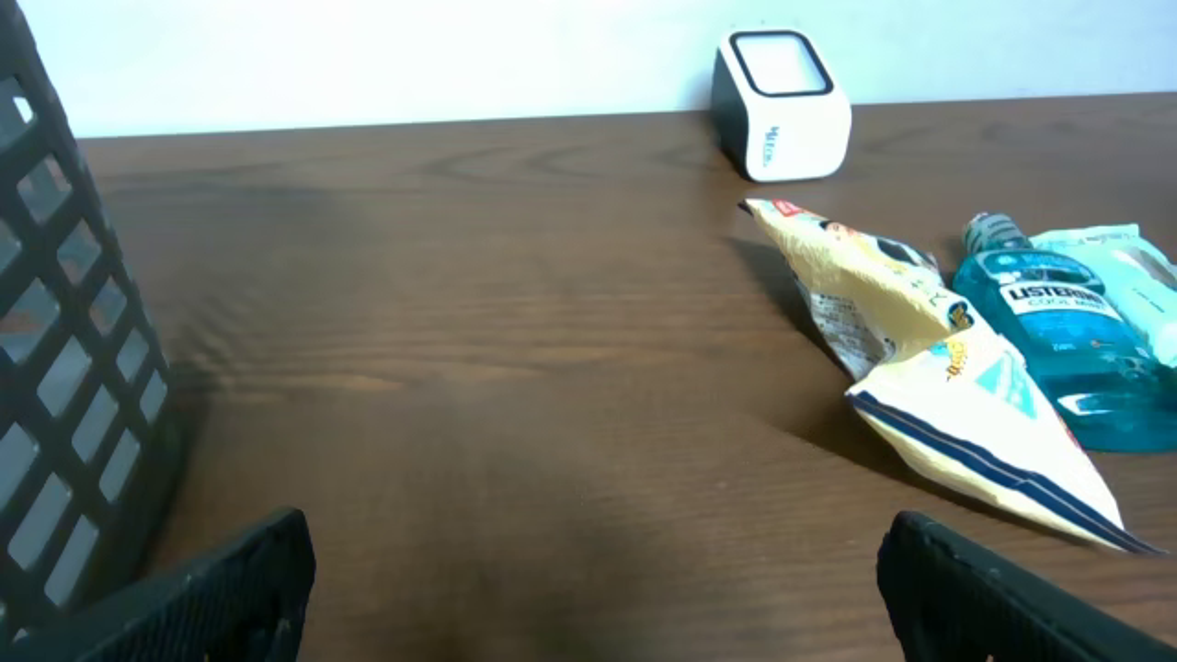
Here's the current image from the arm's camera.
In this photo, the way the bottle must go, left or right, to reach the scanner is left.
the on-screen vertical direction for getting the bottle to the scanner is up
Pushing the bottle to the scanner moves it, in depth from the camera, farther
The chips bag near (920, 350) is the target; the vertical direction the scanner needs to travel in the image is down.
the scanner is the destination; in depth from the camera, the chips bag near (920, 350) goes farther
